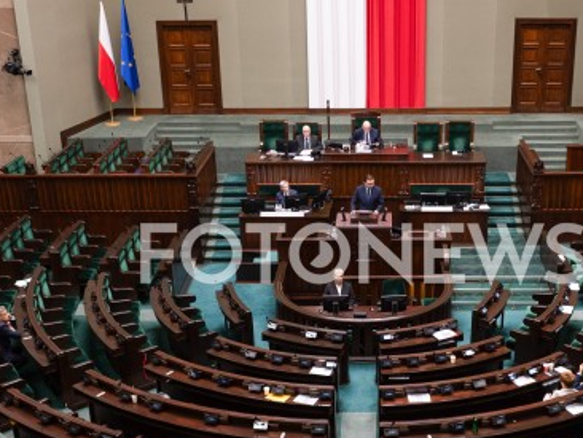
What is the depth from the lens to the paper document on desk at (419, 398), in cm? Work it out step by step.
Edge pixels: (407, 398), (431, 398)
True span parallel to the image plane ≈ 23.2 cm
Apparent span = 431 − 407 = 24 px
Focal length ≈ 760 px
Distance from the camera = focal length × true span ÷ apparent span = 760 × 23.2 ÷ 24 = 734.7 cm
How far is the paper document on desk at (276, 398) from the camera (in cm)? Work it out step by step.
Edge pixels: (264, 396), (289, 398)
True span parallel to the image plane ≈ 24.5 cm
Apparent span = √((289 − 264)² + (398 − 396)²) = 25 px
Distance from the camera = focal length × true span ÷ apparent span = 760 × 24.5 ÷ 25 = 744.8 cm
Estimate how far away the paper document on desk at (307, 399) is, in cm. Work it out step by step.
Edge pixels: (294, 398), (317, 401)
True span parallel to the image plane ≈ 23.2 cm
Apparent span = √((317 − 294)² + (401 − 398)²) = 23 px
Distance from the camera = focal length × true span ÷ apparent span = 760 × 23.2 ÷ 23 = 766.6 cm
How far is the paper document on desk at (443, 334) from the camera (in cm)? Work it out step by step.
Edge pixels: (433, 336), (455, 331)
True span parallel to the image plane ≈ 27.0 cm
Apparent span = √((455 − 433)² + (336 − 331)²) = 23 px
Distance from the camera = focal length × true span ÷ apparent span = 760 × 27.0 ÷ 23 = 892.2 cm
